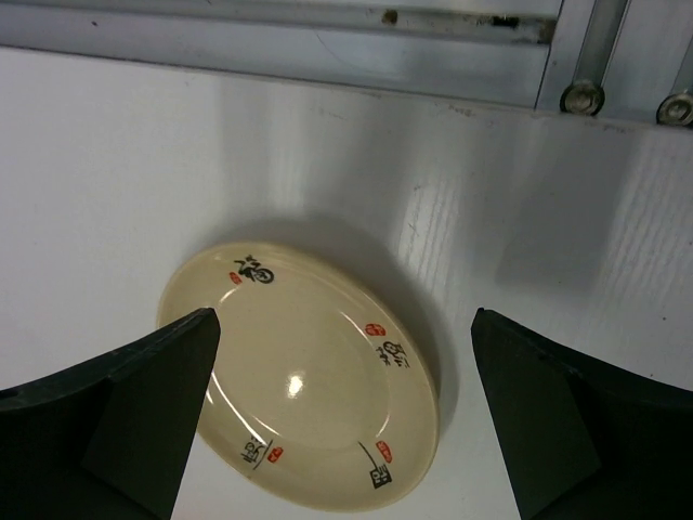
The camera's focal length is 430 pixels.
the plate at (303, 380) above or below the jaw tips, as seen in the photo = below
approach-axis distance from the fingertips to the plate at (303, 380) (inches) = 0.5
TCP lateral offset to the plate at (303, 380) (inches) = left: 0.8
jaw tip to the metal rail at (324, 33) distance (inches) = 4.3
